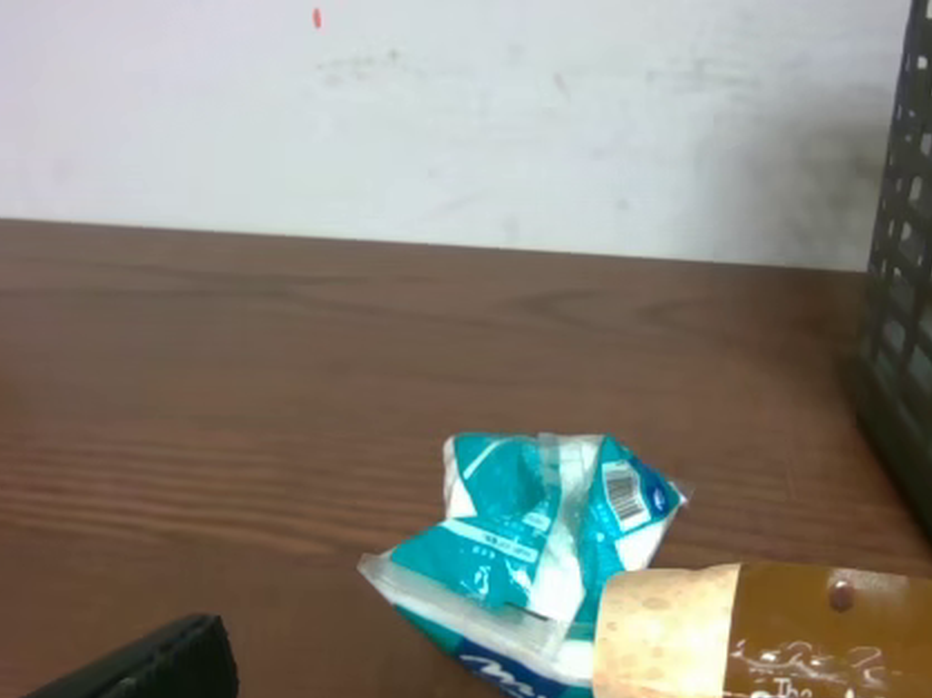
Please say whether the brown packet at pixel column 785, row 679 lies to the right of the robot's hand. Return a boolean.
true
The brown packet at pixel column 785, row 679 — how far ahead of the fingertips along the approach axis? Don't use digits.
ten centimetres
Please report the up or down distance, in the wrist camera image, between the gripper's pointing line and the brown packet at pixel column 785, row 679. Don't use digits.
down by eleven centimetres
